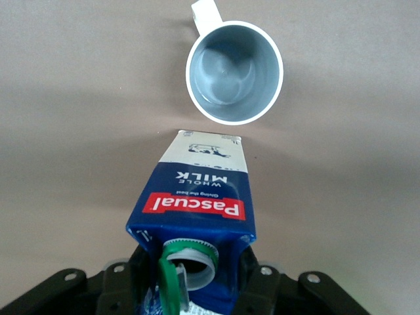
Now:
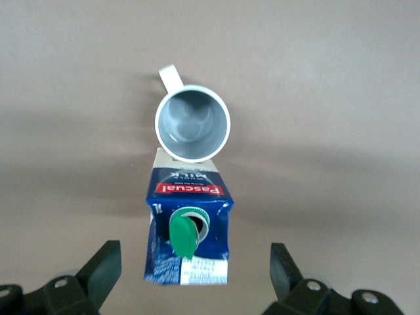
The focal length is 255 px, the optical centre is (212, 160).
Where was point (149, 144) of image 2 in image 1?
[179, 107]
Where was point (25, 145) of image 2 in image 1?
[41, 107]
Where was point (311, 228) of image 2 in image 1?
[367, 213]
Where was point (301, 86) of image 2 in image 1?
[372, 33]
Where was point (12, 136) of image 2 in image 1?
[27, 96]
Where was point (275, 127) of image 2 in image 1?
[333, 88]
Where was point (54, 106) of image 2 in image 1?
[70, 61]
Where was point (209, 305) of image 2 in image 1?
hidden
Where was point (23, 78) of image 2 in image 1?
[33, 26]
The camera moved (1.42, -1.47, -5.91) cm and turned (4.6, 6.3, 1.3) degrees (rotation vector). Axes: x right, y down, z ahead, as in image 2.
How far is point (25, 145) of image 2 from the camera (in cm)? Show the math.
Same point in image 1: (41, 107)
Lens distortion: small
Corrected for the turn = (41, 107) rotated by (-4.6, -6.3, -1.3) degrees = (-1, 129)
Disparity in x = -1 - 25 = -26 px
Pixels from centre = -1 - 212 = -213 px
Depth = (focal length * move right - pixels from centre * move ahead) / disparity = (255 * 1.42 - (-213) * (-5.91)) / (-26) = (362.1 - 1258.83) / (-26) = -896.73 / (-26) = 34.5 cm
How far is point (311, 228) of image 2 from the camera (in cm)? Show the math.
Same point in image 1: (367, 213)
Lens distortion: small
Corrected for the turn = (367, 213) rotated by (-4.6, -6.3, -1.3) degrees = (335, 228)
Disparity in x = 335 - 311 = 24 px
Pixels from centre = 335 - 212 = 123 px
Depth = (focal length * move right - pixels from centre * move ahead) / disparity = (255 * 1.42 - 123 * (-5.91)) / 24 = (362.1 - (-726.93)) / 24 = 1089.03 / 24 = 45.4 cm
